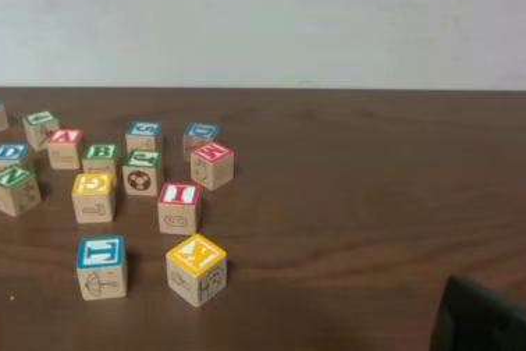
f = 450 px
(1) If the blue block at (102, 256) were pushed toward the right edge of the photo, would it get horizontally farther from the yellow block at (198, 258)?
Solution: No.
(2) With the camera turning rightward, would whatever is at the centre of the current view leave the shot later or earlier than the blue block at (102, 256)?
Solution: Later.
